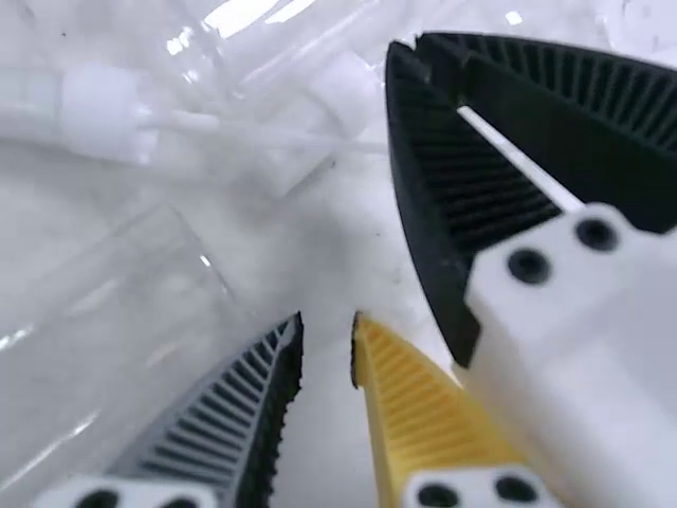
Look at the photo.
- How far is it from point <211, 24> over to point <281, 386> in centimetres? Just the number.
= 11.8
- Determine whether point <40, 165> is located at a distance greater than 20 centimetres from the camera. Write 1 for yes and 0 for no.
= 0
- Compute the norm of the vector from point <271, 247> to point <86, 123>. (in centimetres) Just the number.
= 6.6
- Please tell me the depth of point <198, 30> as seen from the camera. (in centimetres) Just the number.
= 15.5
- How much distance separates the camera from point <211, 24> in centimetres? Just the number.
= 15.6
- does the camera sit more than 8.9 centimetres from point <271, 247>
Write 1 for yes and 0 for no.
= 1
